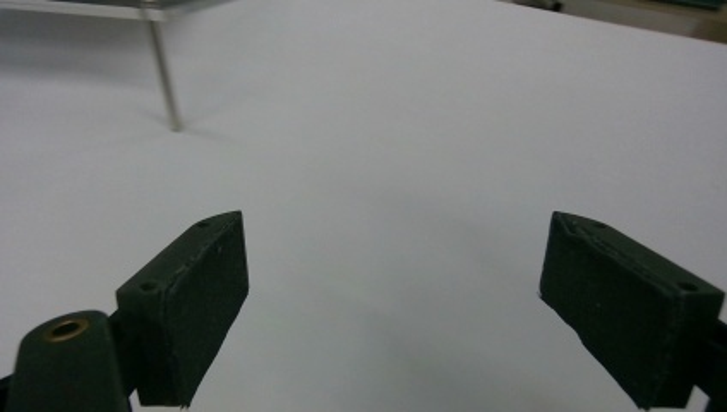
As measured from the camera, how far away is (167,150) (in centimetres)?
21.1

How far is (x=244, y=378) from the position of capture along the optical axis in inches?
5.18

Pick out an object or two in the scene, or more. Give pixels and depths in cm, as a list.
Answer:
- thin post [167, 78]: 22.2 cm

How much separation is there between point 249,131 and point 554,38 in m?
0.271

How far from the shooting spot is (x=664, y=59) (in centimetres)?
30.1

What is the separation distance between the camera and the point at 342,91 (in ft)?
0.837

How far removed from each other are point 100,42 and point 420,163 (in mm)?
278

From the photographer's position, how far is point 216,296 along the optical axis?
0.079 m

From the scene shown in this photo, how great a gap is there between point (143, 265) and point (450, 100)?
0.203m

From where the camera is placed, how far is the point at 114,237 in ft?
0.558

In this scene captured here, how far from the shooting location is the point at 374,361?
5.40 inches

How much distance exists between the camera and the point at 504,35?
321mm

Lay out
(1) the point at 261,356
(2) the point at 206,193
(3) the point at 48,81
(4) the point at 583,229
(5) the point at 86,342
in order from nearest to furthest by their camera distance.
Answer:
1. (5) the point at 86,342
2. (4) the point at 583,229
3. (1) the point at 261,356
4. (2) the point at 206,193
5. (3) the point at 48,81

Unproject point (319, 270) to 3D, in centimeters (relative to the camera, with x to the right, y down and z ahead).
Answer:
(-1.9, 2.8, 16.2)

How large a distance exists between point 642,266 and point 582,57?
29.2cm

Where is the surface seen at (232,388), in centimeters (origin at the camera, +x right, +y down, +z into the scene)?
(-4.5, 6.4, 12.9)

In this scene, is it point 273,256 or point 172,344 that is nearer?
point 172,344

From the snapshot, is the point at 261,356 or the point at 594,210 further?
the point at 594,210
